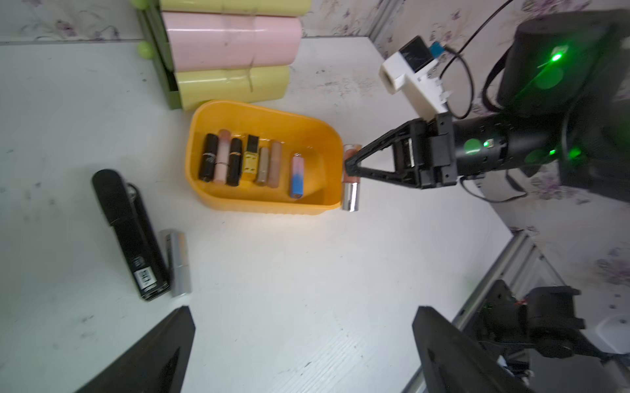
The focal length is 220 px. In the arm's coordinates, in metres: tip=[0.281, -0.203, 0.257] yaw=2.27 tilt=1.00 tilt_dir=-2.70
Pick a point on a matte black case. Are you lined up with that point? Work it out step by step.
Matte black case: at (129, 234)
Going straight down, the gripper lands at: (243, 317)
Error right in the picture: about -0.141 m
Error up in the picture: about 0.078 m
Picture right, in the arm's axes = (cos(yaw), sin(yaw)) = (cos(2.27), sin(2.27)) = (-0.644, 0.765)
Picture up, in the arm's axes = (-sin(yaw), cos(yaw)) = (-0.765, -0.644)
Move = error right * picture right + error up * picture up = -0.141 * (-0.644, 0.765) + 0.078 * (-0.765, -0.644) = (0.031, -0.158) m
Goal = tip + move = (0.281, -0.203) + (0.031, -0.158) = (0.312, -0.361) m
Length of the move = sqrt(0.031^2 + (-0.158)^2) = 0.161 m
Lined up (within 0.02 m)? 0.161 >= 0.02, so no
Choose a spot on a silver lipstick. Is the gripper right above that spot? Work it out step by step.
Silver lipstick: at (177, 264)
Going straight down, the gripper lands at: (243, 317)
Error right in the picture: about -0.089 m
Error up in the picture: about 0.055 m
Picture right, in the arm's axes = (cos(yaw), sin(yaw)) = (cos(2.27), sin(2.27)) = (-0.644, 0.765)
Picture up, in the arm's axes = (-sin(yaw), cos(yaw)) = (-0.765, -0.644)
Move = error right * picture right + error up * picture up = -0.089 * (-0.644, 0.765) + 0.055 * (-0.765, -0.644) = (0.015, -0.104) m
Goal = tip + move = (0.281, -0.203) + (0.015, -0.104) = (0.296, -0.307) m
Length of the move = sqrt(0.015^2 + (-0.104)^2) = 0.105 m
Lined up (within 0.02 m)? 0.105 >= 0.02, so no
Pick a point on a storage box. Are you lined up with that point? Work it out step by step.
Storage box: at (259, 205)
Going straight down, the gripper lands at: (243, 317)
Error right in the picture: about -0.004 m
Error up in the picture: about 0.127 m
Picture right, in the arm's axes = (cos(yaw), sin(yaw)) = (cos(2.27), sin(2.27)) = (-0.644, 0.765)
Picture up, in the arm's axes = (-sin(yaw), cos(yaw)) = (-0.765, -0.644)
Move = error right * picture right + error up * picture up = -0.004 * (-0.644, 0.765) + 0.127 * (-0.765, -0.644) = (-0.095, -0.085) m
Goal = tip + move = (0.281, -0.203) + (-0.095, -0.085) = (0.186, -0.288) m
Length of the move = sqrt((-0.095)^2 + (-0.085)^2) = 0.127 m
Lined up (within 0.02 m)? 0.127 >= 0.02, so no
